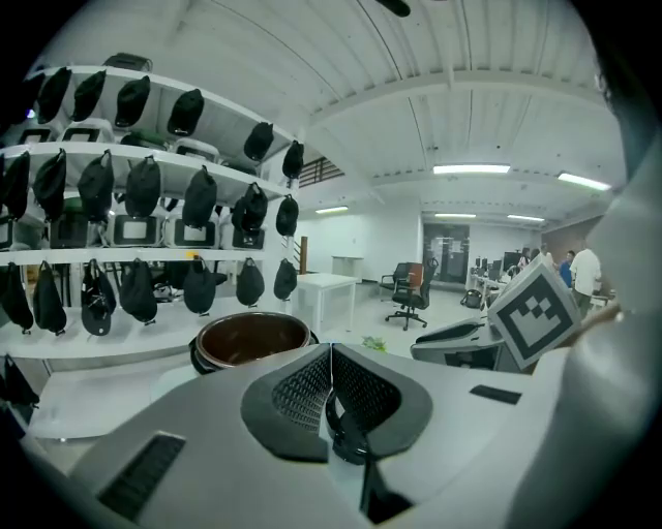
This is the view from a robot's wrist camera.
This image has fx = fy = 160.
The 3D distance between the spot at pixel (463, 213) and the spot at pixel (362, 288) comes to 379cm.
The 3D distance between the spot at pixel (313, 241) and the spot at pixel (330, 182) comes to 204cm.
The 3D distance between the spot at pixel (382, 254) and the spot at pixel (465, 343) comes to 439cm.
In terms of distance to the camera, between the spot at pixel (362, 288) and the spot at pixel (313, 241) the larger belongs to the spot at pixel (313, 241).
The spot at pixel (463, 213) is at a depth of 362cm.
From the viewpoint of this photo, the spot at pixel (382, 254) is 427cm away.
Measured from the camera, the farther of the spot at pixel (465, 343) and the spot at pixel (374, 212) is the spot at pixel (374, 212).
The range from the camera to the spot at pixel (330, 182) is 384cm.
